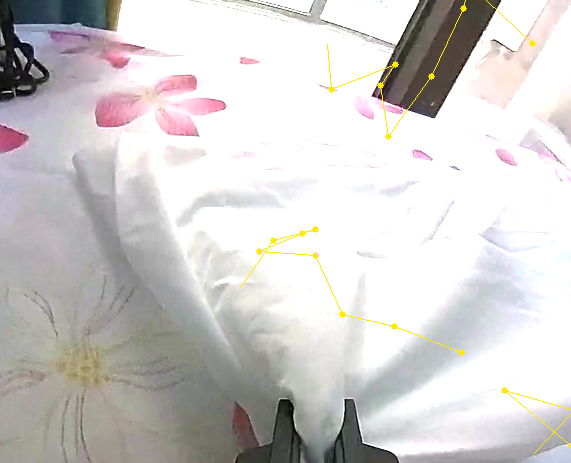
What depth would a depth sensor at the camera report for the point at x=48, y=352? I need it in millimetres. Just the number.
140
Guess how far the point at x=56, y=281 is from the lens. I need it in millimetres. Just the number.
165
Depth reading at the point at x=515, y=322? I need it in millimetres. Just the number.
174
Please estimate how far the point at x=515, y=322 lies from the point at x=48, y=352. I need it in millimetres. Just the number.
191
